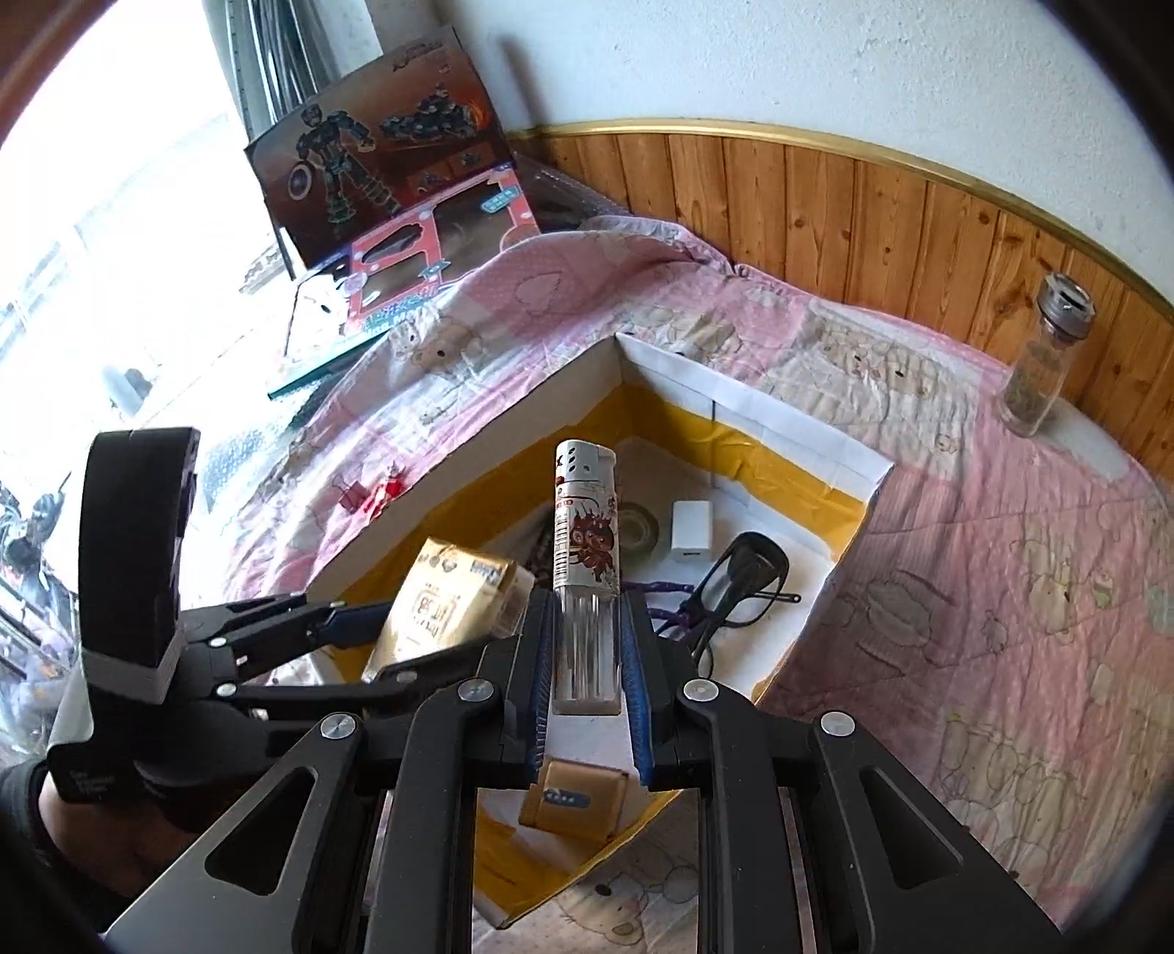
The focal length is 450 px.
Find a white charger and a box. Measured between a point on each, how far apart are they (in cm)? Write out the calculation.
White charger: at (690, 514), depth ≈ 34.0 cm
Box: at (687, 432), depth ≈ 34.6 cm
Gap across the image ≈ 6.4 cm
Depth gap = 34.6 - 34.0 = 0.6 cm
Straight-line distance = √(gap across the image² + depth gap²) = √(6.4² + 0.6²) = 6.4 cm
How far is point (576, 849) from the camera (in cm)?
22.0
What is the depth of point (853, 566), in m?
0.301
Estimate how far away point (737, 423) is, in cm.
29.4
